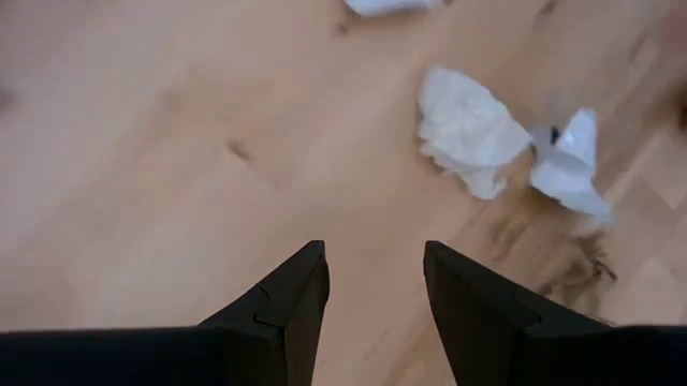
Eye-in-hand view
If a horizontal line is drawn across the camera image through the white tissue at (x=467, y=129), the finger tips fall below it.
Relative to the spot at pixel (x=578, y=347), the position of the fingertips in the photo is higher.
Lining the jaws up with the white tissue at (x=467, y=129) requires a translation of 6 cm right and 2 cm up.
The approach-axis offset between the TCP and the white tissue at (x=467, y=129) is 10 cm.
